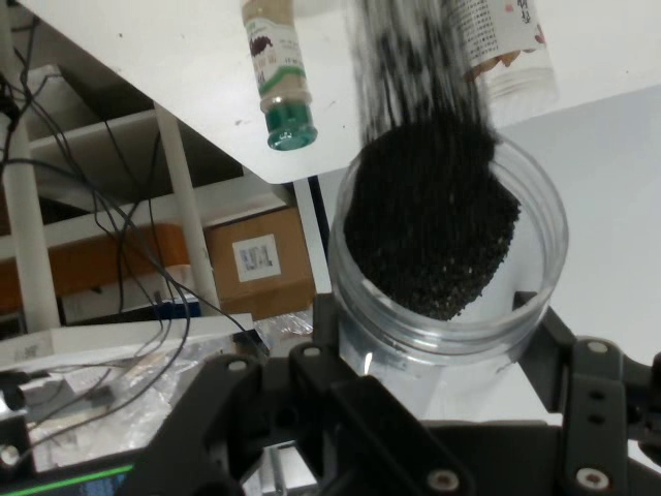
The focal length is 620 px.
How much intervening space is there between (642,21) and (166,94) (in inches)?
18.78

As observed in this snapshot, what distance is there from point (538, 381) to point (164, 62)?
42.8cm

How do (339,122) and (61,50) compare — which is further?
(61,50)

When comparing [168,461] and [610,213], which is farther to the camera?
[610,213]

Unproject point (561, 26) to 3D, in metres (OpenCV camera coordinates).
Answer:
(0.220, -0.213, 0.606)

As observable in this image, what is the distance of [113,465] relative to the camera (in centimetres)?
104.5

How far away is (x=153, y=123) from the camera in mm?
1412

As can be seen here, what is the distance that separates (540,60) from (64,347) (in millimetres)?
629

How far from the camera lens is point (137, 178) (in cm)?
170.2

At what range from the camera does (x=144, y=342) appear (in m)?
0.913

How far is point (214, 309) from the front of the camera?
3.963 feet

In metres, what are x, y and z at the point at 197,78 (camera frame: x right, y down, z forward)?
(-0.116, -0.147, 0.546)

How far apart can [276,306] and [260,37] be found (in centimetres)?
103.1

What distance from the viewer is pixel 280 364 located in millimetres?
150

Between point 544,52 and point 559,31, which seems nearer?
point 544,52

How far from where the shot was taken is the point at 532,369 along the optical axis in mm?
175

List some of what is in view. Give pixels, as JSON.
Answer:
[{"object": "jar", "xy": [536, 223]}, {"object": "grains", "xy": [428, 227]}]

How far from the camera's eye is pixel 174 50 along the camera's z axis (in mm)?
492
